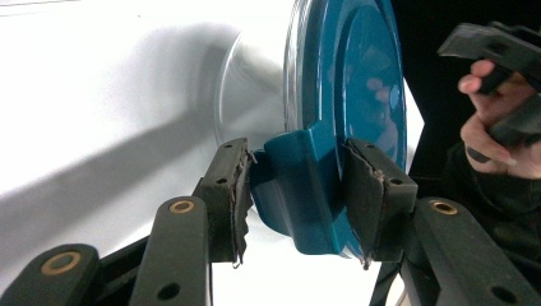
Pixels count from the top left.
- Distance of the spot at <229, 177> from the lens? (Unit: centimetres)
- It's 7.7 cm away.
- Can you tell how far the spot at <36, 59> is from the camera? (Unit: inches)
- Roughly 4.5 in.
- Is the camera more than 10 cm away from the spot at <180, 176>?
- yep
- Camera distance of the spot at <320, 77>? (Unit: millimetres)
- Looks like 92 mm.
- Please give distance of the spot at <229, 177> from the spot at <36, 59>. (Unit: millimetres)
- About 103 mm, straight-line.
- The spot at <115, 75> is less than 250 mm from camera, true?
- yep
